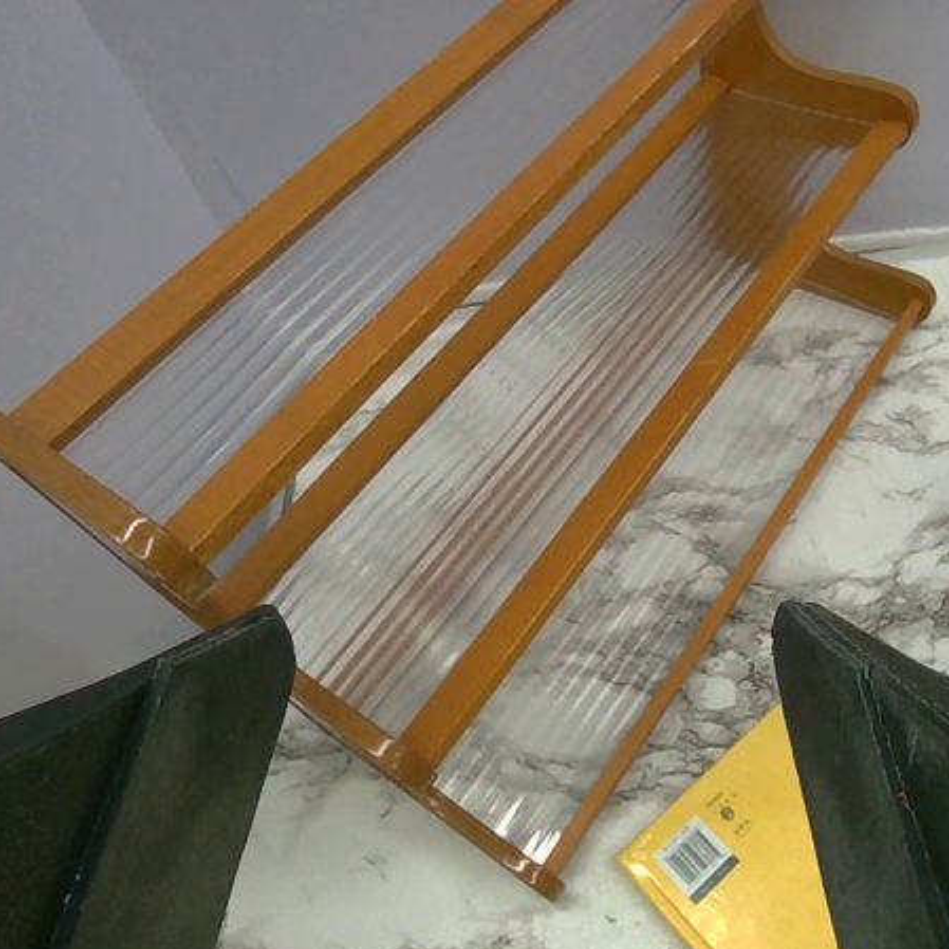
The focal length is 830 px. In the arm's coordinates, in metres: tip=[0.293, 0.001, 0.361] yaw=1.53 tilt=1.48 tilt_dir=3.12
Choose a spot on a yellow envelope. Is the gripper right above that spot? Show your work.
Yellow envelope: pixel (745, 909)
Going straight down, the gripper lands at: (646, 926)
Gap right in the image ≈ 0.051 m
Gap up in the image ≈ 0.004 m
Image right, in the arm's axes = (cos(yaw), sin(yaw)) = (cos(1.53), sin(1.53)) = (0.041, 0.999)
Image up, in the arm's axes = (-sin(yaw), cos(yaw)) = (-0.999, 0.041)
Move = gap right × image right + gap up × image up = 0.051 × (0.041, 0.999) + 0.004 × (-0.999, 0.041) = (-0.002, 0.051) m
Goal = tip + move = (0.293, 0.001) + (-0.002, 0.051) = (0.291, 0.052) m
Distance to move = √((-0.002)² + 0.051²) = 0.051 m
Lined up (within 0.02 m)? 0.051 ≥ 0.02, so no
